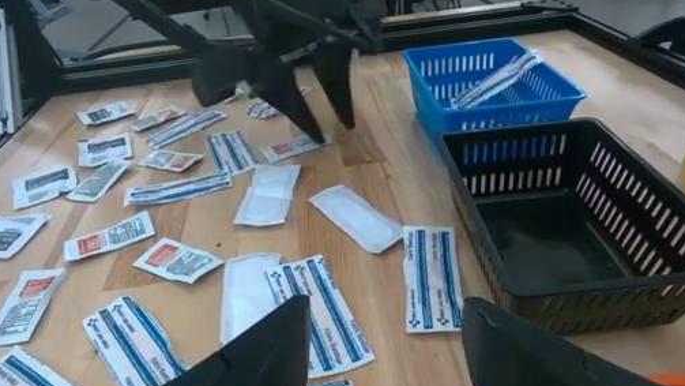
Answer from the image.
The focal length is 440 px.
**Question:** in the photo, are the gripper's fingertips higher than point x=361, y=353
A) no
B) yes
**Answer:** B

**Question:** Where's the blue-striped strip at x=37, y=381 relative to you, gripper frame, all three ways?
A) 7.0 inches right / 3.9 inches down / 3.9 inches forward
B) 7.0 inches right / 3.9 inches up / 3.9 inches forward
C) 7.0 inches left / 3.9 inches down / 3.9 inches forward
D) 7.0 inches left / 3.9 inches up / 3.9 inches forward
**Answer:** C

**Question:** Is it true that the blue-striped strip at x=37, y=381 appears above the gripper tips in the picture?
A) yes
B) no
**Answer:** B

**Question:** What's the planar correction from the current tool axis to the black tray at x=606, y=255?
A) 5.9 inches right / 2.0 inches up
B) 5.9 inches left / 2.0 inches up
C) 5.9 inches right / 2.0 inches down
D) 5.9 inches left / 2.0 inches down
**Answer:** C

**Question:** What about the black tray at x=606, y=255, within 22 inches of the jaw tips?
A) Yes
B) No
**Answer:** A

